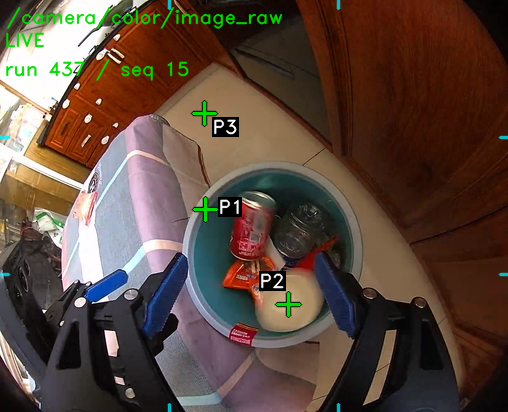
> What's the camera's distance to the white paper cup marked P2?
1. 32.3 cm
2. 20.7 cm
2
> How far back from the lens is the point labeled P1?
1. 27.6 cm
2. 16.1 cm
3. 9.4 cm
1
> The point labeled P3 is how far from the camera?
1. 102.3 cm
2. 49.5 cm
1
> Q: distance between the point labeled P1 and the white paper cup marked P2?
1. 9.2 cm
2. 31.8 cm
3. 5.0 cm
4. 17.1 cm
4
